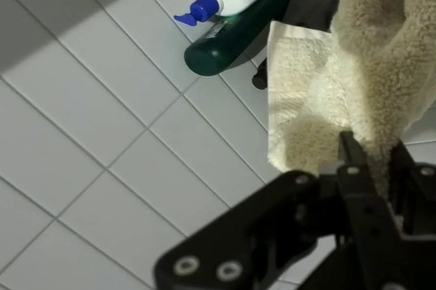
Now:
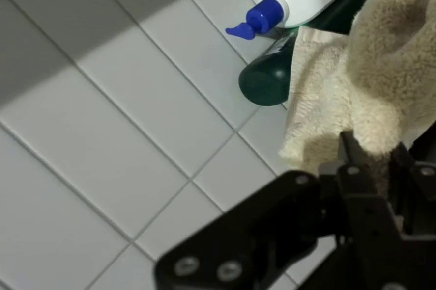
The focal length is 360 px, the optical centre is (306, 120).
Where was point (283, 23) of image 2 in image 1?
[219, 13]
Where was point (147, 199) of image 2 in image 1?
[115, 141]
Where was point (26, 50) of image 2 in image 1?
[20, 28]
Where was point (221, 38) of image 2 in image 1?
[171, 21]
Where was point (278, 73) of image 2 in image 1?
[214, 53]
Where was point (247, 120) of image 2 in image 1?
[191, 85]
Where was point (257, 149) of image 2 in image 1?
[198, 108]
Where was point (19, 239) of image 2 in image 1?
[27, 164]
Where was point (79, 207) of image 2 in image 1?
[67, 144]
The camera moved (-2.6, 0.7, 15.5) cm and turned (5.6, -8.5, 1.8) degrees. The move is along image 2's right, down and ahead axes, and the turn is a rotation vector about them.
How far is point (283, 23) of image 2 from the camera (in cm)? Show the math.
In image 1: (219, 13)
Lens distortion: small
With the camera's turn undone = (219, 13) rotated by (-5.6, 8.5, -1.8) degrees = (273, 54)
Parallax in y = 54 - 23 = 31 px
Pixels from centre = 54 - 120 = -66 px
Depth = (focal length × move down - pixels from centre × move ahead) / parallax = (360 × 0.7 - (-66) × 15.5) / 31 = (252 - (-1023)) / 31 = 1275 / 31 = 41.1 cm
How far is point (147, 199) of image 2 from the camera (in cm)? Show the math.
In image 1: (115, 141)
Lens distortion: small
With the camera's turn undone = (115, 141) rotated by (-5.6, 8.5, -1.8) degrees = (178, 179)
Parallax in x = 178 - 147 = 31 px
Pixels from centre = 178 - 306 = -128 px
Depth = (focal length × move right - pixels from centre × move ahead) / parallax = (360 × (-2.6) - (-128) × 15.5) / 31 = (-936 - (-1984)) / 31 = 1048 / 31 = 33.8 cm
